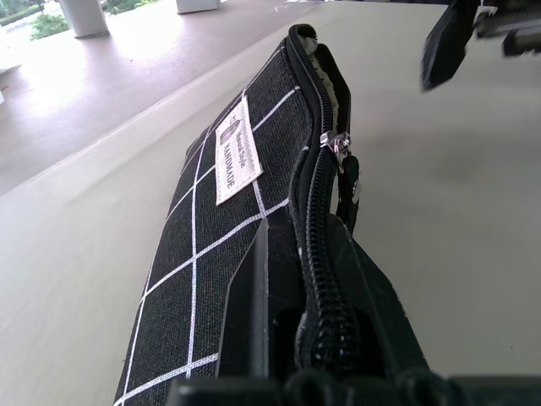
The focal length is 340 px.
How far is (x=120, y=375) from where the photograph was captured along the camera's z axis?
144mm

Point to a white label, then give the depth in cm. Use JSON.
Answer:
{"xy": [236, 150], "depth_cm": 15.9}

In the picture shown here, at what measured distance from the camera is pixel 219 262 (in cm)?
12.5

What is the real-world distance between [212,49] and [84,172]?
0.303 metres

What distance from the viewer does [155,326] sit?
135mm

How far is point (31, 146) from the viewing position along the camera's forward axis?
11.65 inches

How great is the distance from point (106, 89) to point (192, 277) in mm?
346

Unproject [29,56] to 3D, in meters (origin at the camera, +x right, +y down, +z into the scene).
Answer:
(-0.381, -0.233, 0.516)

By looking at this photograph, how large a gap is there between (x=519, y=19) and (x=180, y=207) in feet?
0.740

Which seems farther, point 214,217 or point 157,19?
point 157,19

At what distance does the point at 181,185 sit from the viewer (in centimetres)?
19.8

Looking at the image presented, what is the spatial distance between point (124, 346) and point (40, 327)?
0.152ft

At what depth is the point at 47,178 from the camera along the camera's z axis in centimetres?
25.8

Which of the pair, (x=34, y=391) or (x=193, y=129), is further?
(x=193, y=129)

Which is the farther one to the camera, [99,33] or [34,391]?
[99,33]

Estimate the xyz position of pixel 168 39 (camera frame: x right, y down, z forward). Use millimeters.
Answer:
(-167, -268, 536)

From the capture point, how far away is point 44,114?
1.138 feet

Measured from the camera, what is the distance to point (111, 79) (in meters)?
0.413
